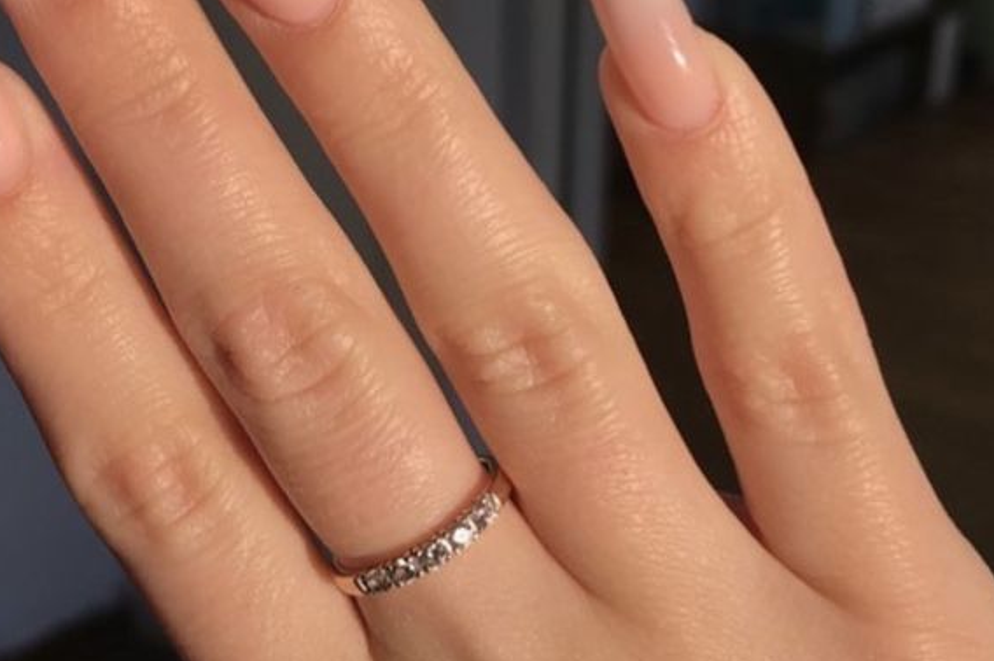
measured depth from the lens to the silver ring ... 22.4 cm
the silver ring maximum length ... 1.9 cm
